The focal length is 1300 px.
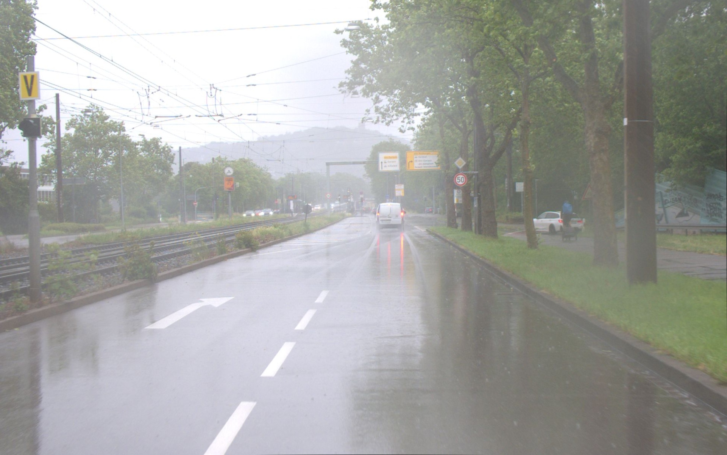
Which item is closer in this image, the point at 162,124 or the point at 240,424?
the point at 240,424

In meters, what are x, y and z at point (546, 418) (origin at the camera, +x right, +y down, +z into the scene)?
(1.32, 1.38, 9.22)

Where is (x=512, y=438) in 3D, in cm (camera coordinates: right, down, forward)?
(99, 140, 849)

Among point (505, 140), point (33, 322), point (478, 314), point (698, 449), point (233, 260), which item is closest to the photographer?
point (698, 449)

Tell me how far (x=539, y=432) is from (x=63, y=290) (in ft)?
37.0

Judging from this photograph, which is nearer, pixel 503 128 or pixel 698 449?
pixel 698 449

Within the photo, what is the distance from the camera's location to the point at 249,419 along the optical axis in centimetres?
926

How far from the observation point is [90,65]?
61.0 feet

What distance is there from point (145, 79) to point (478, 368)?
4257 cm

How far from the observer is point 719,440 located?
8.85 m

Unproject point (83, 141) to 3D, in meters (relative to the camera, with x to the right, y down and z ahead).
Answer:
(-4.01, -1.17, 18.75)

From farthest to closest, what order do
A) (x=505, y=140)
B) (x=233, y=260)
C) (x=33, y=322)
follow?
(x=505, y=140) → (x=233, y=260) → (x=33, y=322)

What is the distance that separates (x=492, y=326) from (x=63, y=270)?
33.2m

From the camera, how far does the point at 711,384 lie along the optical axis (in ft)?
32.5

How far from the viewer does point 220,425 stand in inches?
344

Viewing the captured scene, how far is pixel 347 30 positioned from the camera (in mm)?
63927

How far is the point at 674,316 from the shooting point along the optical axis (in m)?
14.7

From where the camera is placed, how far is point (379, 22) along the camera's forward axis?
63.6 metres

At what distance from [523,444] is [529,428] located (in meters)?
0.67

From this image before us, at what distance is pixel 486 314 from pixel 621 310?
145 ft

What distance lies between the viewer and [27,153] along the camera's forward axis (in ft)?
61.0

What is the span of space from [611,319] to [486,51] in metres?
32.8
